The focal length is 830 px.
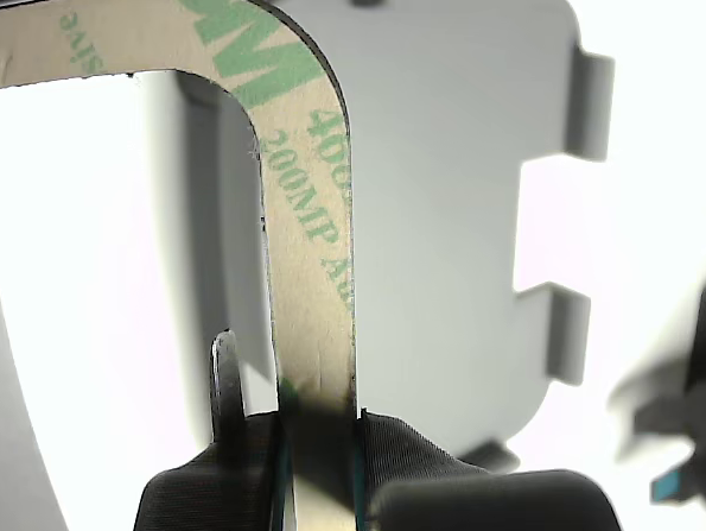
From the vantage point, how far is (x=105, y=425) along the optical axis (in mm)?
331

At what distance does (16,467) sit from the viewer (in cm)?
31.2

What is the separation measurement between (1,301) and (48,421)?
0.192 ft

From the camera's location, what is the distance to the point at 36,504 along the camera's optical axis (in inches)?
12.65

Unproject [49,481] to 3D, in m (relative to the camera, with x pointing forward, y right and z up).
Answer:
(0.323, -0.134, -0.094)

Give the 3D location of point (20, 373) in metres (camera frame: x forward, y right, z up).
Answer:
(0.300, -0.134, -0.043)

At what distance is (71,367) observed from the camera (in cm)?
31.4

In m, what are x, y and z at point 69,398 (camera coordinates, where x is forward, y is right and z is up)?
(0.317, -0.118, -0.055)

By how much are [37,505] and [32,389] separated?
0.059 metres

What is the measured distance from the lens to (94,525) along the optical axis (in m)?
0.341

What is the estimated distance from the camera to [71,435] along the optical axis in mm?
323

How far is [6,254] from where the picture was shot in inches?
11.28

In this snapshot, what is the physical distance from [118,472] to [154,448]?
0.82 inches

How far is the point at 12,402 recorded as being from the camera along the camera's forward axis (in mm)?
303

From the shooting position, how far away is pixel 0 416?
302 millimetres
